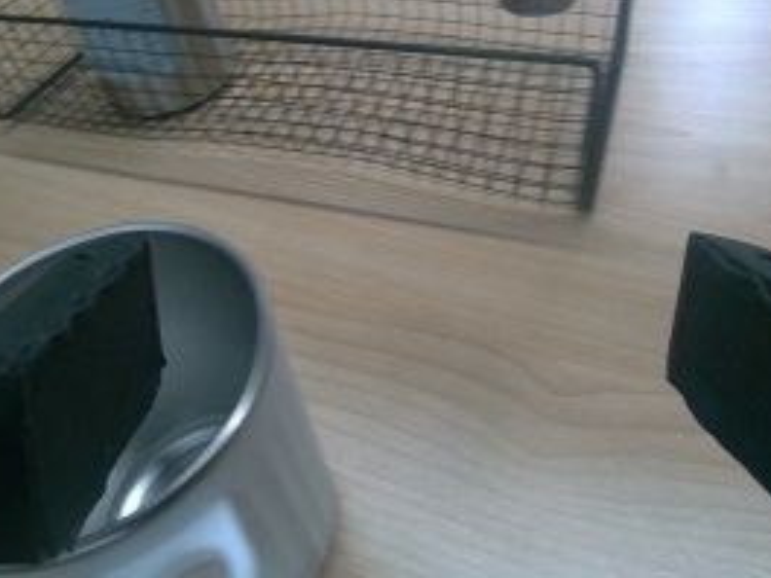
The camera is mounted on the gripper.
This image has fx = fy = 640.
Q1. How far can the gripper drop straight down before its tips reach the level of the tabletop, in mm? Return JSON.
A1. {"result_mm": 126}

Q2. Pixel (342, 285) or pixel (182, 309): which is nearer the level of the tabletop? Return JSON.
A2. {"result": "pixel (342, 285)"}

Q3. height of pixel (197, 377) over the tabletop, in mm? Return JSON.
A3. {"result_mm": 41}

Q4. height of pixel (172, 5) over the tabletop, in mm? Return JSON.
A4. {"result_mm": 67}

